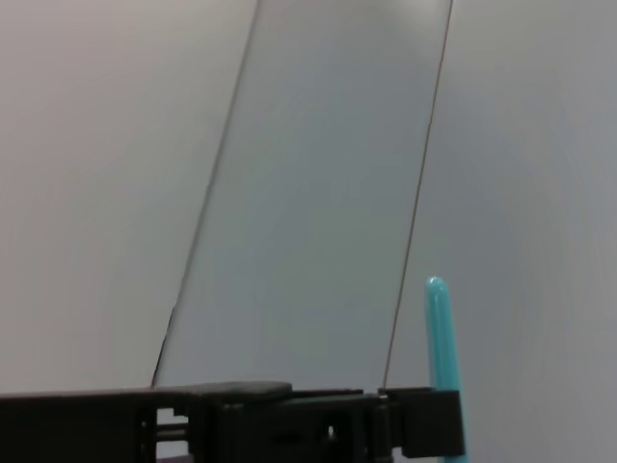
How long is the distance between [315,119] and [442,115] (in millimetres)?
198

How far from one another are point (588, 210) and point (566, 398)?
5.50 inches

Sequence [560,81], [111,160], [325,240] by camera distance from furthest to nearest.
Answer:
[111,160] > [325,240] > [560,81]

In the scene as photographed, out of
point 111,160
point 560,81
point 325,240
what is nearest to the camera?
point 560,81

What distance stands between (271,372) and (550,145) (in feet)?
1.188

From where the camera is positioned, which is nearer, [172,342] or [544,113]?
[544,113]

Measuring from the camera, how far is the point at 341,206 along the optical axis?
25.26 inches

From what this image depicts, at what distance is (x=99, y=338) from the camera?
0.747m

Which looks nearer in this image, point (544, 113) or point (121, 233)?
point (544, 113)

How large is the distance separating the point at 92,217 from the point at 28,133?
0.404 feet

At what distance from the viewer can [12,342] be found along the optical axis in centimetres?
68.2

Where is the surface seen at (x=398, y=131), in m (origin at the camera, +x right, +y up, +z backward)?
(0.088, 0.107, -0.617)

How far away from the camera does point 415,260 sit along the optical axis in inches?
21.40

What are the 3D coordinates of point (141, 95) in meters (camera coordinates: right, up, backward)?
(-0.236, 0.186, -0.799)

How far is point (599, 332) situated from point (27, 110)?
0.653 meters

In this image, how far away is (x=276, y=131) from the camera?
78.5 centimetres

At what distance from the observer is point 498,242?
1.602 ft

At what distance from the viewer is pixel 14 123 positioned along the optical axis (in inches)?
27.37

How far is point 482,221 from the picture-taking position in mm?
506

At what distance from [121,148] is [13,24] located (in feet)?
0.614

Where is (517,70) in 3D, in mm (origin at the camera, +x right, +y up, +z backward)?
(183, 147, -534)

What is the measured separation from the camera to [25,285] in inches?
27.33

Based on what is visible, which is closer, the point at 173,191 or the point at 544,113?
the point at 544,113
